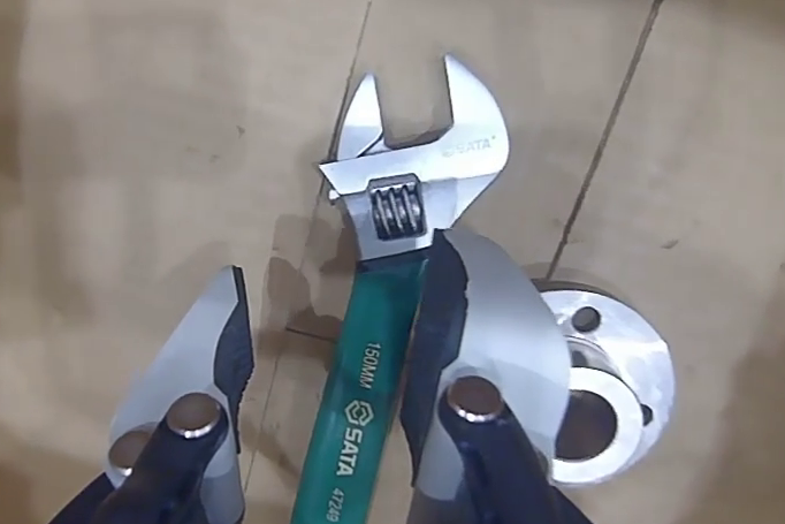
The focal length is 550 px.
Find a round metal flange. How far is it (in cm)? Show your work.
Location: (623, 384)
Endpoints: (604, 294), (616, 473)
Apparent span = sqrt((616 - 604)**2 + (473 - 294)**2) = 179 px
Real span ~ 4.3 cm
Distance = focal length * real span / apparent span = 550 * 4.3 / 179 = 13.2 cm
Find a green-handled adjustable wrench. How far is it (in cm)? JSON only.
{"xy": [403, 194], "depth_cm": 13.1}
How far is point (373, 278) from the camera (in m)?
0.14
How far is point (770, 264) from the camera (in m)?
0.13
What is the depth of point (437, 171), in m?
0.13
